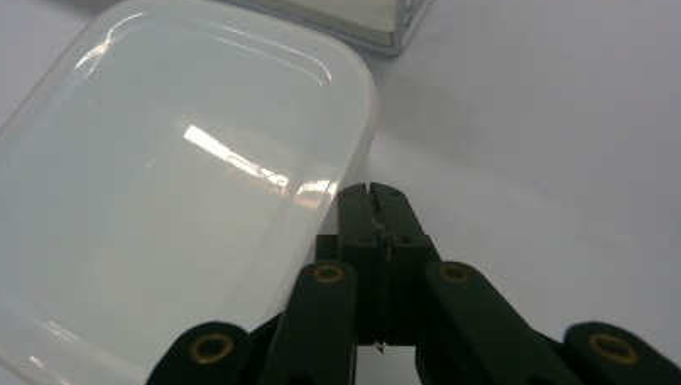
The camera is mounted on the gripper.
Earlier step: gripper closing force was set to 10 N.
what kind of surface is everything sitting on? Plain white, smooth surface
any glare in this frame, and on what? Yes, on the translucent plastic
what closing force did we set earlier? The gripper closing force was set to 10 N.
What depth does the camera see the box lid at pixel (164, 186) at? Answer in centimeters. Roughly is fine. 17
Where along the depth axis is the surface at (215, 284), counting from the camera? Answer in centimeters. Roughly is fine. 16
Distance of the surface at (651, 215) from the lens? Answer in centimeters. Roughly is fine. 15
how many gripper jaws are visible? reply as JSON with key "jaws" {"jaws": 2}
